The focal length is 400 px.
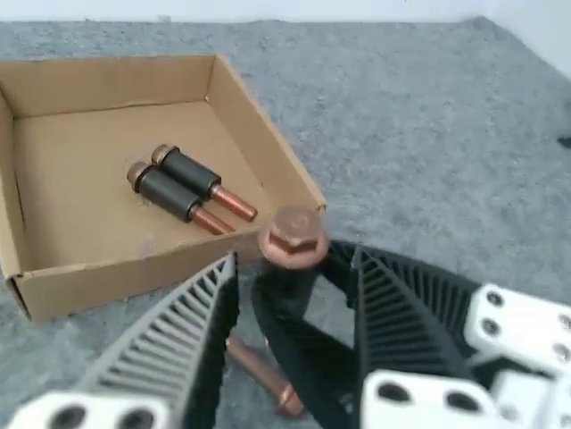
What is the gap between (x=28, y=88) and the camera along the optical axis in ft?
1.032

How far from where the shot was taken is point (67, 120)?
1.122ft

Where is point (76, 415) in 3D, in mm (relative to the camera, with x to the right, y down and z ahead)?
(-39, 36, 75)

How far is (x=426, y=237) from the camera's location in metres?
0.351

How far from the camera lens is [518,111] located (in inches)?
21.01

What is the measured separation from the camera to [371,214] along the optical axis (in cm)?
35.4

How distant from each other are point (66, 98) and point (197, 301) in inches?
11.86

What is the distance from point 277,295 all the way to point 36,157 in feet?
0.875

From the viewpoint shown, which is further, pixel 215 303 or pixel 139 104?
pixel 139 104

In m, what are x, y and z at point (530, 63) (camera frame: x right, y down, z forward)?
(0.392, -0.247, 0.644)

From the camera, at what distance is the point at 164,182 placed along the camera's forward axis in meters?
0.291

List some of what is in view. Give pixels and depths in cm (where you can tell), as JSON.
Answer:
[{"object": "black sleeve", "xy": [284, 281], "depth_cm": 13.4}, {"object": "copper bolt", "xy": [293, 237]}]

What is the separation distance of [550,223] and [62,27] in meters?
0.560

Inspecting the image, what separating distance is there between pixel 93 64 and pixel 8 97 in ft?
0.223

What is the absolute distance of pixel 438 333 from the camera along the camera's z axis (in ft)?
0.293

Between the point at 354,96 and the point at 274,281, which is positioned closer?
the point at 274,281

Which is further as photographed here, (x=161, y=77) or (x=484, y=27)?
(x=484, y=27)

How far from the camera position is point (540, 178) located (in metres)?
0.442
